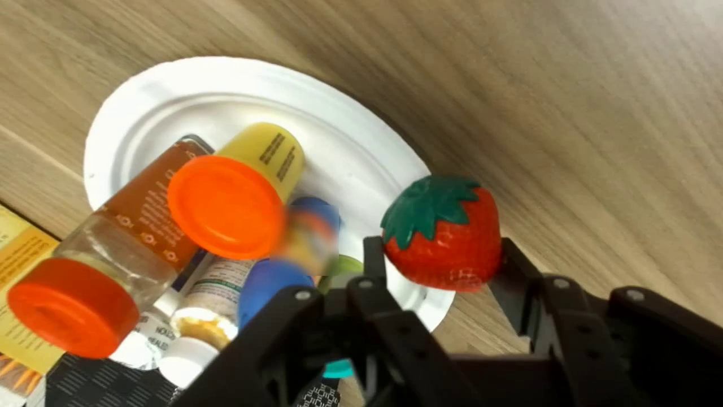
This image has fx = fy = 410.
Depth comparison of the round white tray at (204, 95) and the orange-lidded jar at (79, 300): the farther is the round white tray.
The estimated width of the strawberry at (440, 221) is 0.045 metres.
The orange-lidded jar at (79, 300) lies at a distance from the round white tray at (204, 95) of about 0.101 metres.
